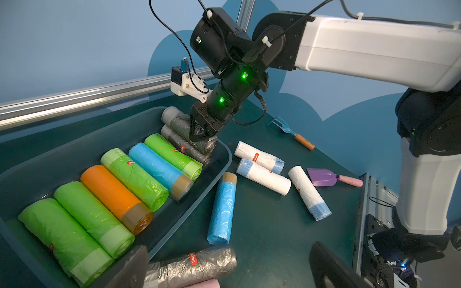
Q: Is the boxed green roll at pixel <148, 189> left or right of the gripper, and by how much? Tell me briefly.
A: From here, 14.5cm to the left.
Q: If the gripper were to line up with the blue roll at pixel <220, 229>, would it shift left or right? Answer in a sentence.
A: It's left for the blue roll at pixel <220, 229>.
Q: what's the forward distance to the blue roll at pixel <220, 229> from the fingertips along the gripper's axis
Tell me briefly.
A: Roughly 14.9cm.
Q: What forward advance puts the fingertips level with the boxed green roll at pixel <148, 189>? Answer in a sentence.
A: The boxed green roll at pixel <148, 189> is 17.5cm ahead.
